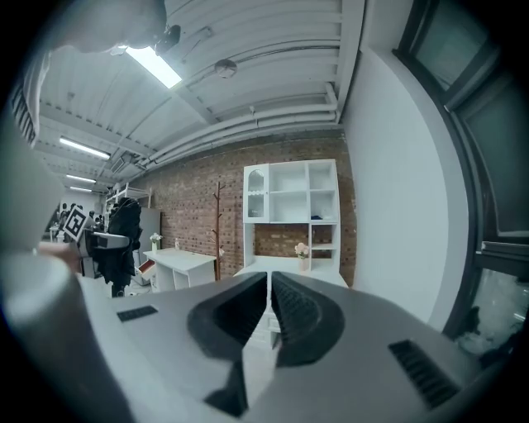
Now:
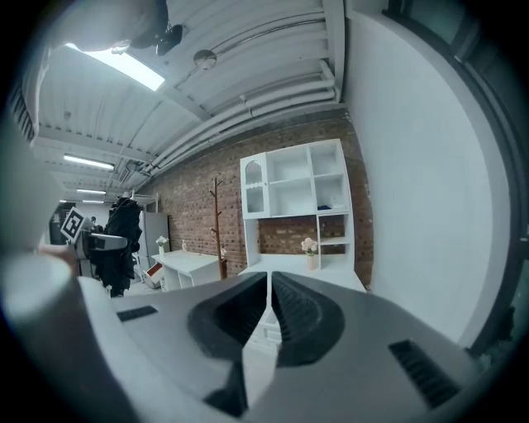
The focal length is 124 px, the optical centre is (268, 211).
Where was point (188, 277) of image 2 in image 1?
[185, 275]
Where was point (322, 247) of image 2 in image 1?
[313, 251]
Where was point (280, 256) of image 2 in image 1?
[274, 258]
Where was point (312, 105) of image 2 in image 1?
[313, 124]
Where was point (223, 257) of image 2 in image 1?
[221, 257]
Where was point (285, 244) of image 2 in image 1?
[278, 247]
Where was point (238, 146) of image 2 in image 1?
[240, 152]
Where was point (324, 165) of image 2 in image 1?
[319, 180]
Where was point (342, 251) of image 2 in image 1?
[329, 256]
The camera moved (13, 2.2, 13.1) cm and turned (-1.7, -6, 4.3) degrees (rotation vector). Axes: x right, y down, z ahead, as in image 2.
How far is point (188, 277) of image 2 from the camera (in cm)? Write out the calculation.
Match in image 1: (185, 275)
Lens distortion: too large to triangulate
Depth ≈ 121.5 cm
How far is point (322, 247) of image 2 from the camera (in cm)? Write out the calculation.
Match in image 1: (313, 251)
Lens distortion: small
Without the rotation = (313, 251) rotated by (1.7, 6, -4.3) degrees = (331, 245)
Parallax in x = 331 - 322 = 9 px, too small to triangulate
Depth ≈ 125.9 cm
